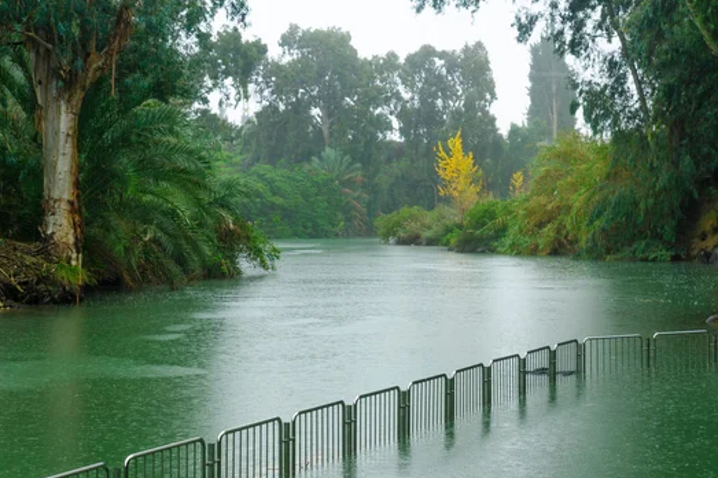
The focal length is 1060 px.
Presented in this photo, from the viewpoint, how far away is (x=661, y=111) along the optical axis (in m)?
38.5

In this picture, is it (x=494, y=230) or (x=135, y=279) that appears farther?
(x=494, y=230)

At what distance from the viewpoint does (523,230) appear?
56.6 metres

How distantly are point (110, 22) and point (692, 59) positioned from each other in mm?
19532

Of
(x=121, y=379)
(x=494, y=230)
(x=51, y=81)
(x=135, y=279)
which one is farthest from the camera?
(x=494, y=230)

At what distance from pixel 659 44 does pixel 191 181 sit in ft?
50.6

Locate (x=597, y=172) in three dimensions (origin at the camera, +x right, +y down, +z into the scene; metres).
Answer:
(10.76, -3.00, 47.85)

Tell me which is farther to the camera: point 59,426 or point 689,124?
point 689,124

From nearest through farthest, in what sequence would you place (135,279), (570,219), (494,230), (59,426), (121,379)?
(59,426), (121,379), (135,279), (570,219), (494,230)

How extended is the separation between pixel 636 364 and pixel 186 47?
31046 mm

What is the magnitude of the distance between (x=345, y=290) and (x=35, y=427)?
20208 millimetres

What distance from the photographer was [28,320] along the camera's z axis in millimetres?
20988

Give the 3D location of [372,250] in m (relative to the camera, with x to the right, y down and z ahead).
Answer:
(0.84, 0.72, 65.13)

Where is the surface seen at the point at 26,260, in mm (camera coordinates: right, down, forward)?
(-7565, 485, 24058)

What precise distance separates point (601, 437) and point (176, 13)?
681 inches

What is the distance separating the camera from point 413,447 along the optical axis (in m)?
9.84

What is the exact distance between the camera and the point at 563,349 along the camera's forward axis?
53.3 feet

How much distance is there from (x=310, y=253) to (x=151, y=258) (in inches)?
1237

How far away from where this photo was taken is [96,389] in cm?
1335

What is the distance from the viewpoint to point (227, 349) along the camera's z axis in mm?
17289

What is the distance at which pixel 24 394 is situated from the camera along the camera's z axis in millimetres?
12895

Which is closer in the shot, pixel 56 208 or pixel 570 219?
pixel 56 208

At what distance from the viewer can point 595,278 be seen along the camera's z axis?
34.5m
